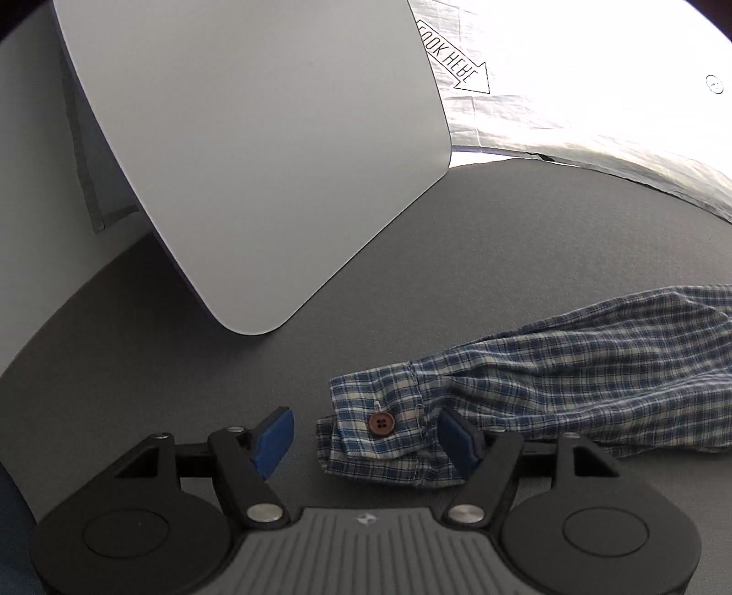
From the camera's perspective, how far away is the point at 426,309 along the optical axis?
0.831 ft

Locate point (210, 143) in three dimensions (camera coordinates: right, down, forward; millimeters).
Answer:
(-103, -126, 184)

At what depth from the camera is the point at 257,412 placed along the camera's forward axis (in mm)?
224

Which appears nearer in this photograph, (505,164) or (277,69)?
(277,69)

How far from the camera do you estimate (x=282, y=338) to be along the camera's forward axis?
10.48 inches

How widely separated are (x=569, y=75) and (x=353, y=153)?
0.354 m

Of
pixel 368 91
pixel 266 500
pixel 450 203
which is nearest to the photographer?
pixel 266 500

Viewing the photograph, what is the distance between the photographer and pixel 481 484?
6.8cm

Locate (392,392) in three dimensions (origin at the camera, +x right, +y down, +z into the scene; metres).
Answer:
(0.014, 0.029, 0.168)

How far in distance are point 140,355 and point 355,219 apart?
10.14 inches

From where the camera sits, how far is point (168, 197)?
175 mm

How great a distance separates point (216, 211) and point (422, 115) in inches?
10.99

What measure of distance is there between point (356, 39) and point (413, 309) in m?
0.276

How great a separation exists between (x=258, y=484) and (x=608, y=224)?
0.377 m

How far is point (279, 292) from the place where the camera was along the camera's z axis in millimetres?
261

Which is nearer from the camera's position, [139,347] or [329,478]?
[329,478]

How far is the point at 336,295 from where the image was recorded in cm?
28.5

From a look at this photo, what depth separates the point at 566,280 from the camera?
24.1cm

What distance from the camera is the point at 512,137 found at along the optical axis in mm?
404

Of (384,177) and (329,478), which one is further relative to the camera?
(384,177)

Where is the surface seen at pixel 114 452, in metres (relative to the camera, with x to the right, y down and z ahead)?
(-0.216, 0.103, 0.222)

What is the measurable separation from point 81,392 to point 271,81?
374 millimetres

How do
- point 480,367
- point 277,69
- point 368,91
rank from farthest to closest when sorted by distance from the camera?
1. point 368,91
2. point 277,69
3. point 480,367
